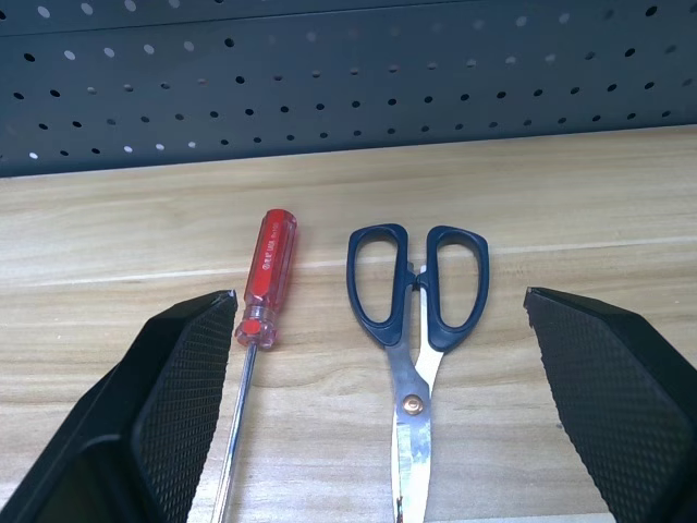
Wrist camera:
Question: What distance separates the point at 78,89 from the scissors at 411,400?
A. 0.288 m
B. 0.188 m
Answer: A

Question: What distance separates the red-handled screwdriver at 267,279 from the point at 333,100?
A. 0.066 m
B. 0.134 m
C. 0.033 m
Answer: B

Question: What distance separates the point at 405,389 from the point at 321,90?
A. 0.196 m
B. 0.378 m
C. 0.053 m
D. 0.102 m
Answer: A

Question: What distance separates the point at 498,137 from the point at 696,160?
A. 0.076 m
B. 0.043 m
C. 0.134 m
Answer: C

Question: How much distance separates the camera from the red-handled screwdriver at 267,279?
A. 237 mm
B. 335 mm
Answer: A

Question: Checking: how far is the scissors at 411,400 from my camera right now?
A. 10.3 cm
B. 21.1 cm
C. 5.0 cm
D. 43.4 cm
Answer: B

